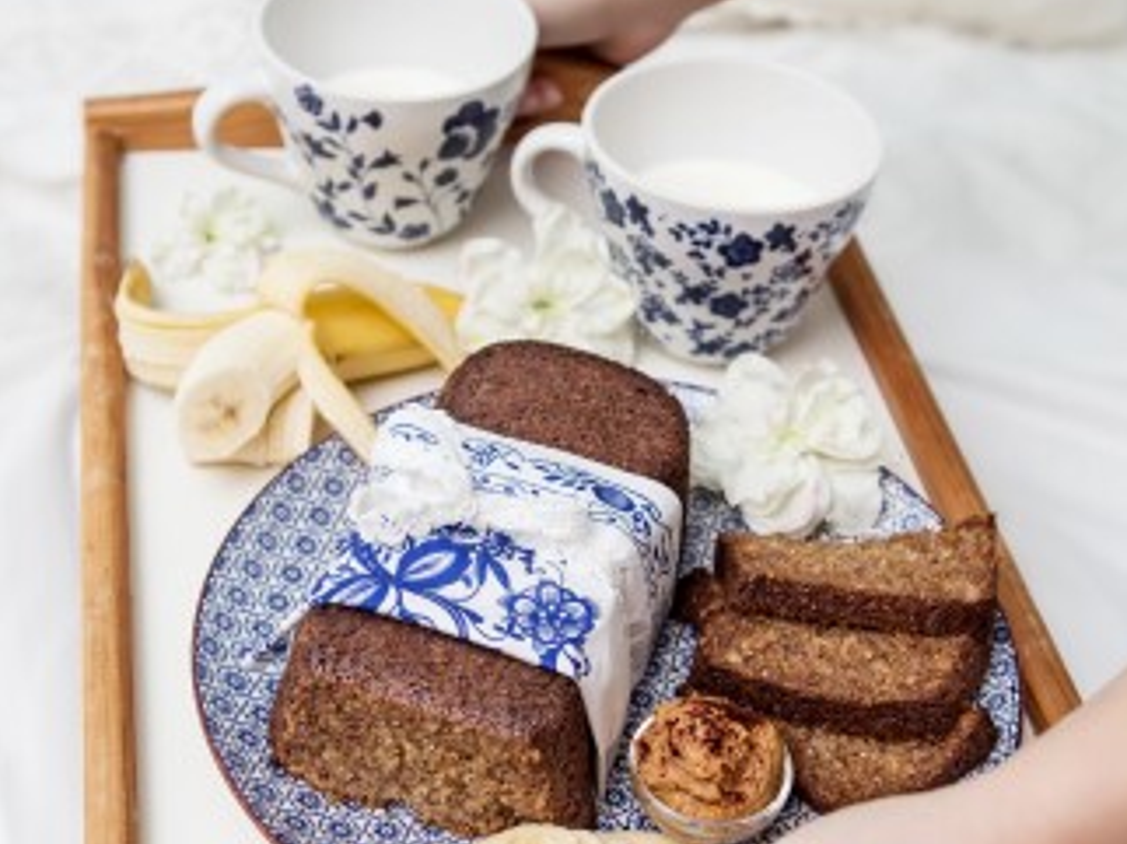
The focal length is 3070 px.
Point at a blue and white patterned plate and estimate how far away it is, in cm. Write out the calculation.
Location: (397, 835)
Endpoints: (201, 695), (1013, 751)
Size in the image = sqrt((1013 - 201)^2 + (751 - 695)^2) = 814 px
True size: about 26.6 cm
Distance from the camera = focal length * true size / size in the image = 3070 * 26.6 / 814 = 100.3 cm
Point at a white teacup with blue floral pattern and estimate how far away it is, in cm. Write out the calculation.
Location: (715, 190)
Endpoints: (530, 134), (848, 236)
Size in the image = sqrt((848 - 530)^2 + (236 - 134)^2) = 334 px
True size: about 12.8 cm
Distance from the camera = focal length * true size / size in the image = 3070 * 12.8 / 334 = 117.7 cm
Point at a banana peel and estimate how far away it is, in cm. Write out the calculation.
Location: (320, 355)
Endpoints: (127, 369), (453, 320)
Size in the image = sqrt((453 - 127)^2 + (369 - 320)^2) = 330 px
True size: about 12.2 cm
Distance from the camera = focal length * true size / size in the image = 3070 * 12.2 / 330 = 113.5 cm
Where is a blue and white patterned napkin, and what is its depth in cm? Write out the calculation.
Location: (512, 555)
Endpoints: (358, 488), (659, 621)
Size in the image = sqrt((659 - 358)^2 + (621 - 488)^2) = 329 px
True size: about 10.6 cm
Distance from the camera = focal length * true size / size in the image = 3070 * 10.6 / 329 = 98.9 cm
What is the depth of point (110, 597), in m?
1.04
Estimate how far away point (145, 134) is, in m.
1.29
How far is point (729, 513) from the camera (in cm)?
110.1
